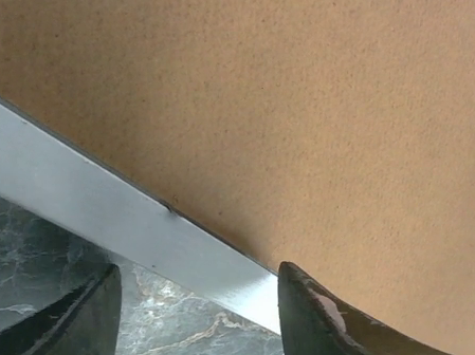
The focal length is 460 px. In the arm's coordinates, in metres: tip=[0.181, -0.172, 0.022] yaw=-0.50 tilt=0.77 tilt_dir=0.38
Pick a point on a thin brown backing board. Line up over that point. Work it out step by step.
Thin brown backing board: at (378, 114)
Spot straight below the gripper: (180, 264)
Offset right in the image: about 0.086 m
Offset up in the image: about 0.047 m
Image right, in the arm's axes = (cos(yaw), sin(yaw)) = (cos(-0.50), sin(-0.50)) = (0.878, -0.479)
Image up, in the arm's axes = (-sin(yaw), cos(yaw)) = (0.479, 0.878)
Move = offset right * image right + offset up * image up = 0.086 * (0.878, -0.479) + 0.047 * (0.479, 0.878) = (0.098, 0.000) m
New position = tip + move = (0.181, -0.172) + (0.098, 0.000) = (0.279, -0.172) m
Distance to move = sqrt(0.098^2 + 0.000^2) = 0.098 m
Lined up to begin with (within 0.02 m)? 0.098 >= 0.02, so no
